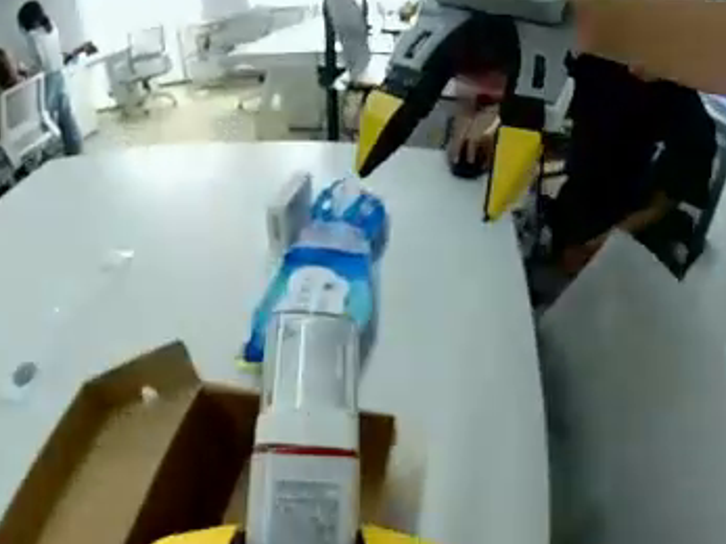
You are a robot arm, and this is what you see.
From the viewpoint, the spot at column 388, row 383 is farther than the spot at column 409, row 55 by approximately 205 millimeters.
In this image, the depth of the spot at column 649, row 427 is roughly 294 millimeters.
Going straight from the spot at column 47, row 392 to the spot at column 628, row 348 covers 627 millimeters.
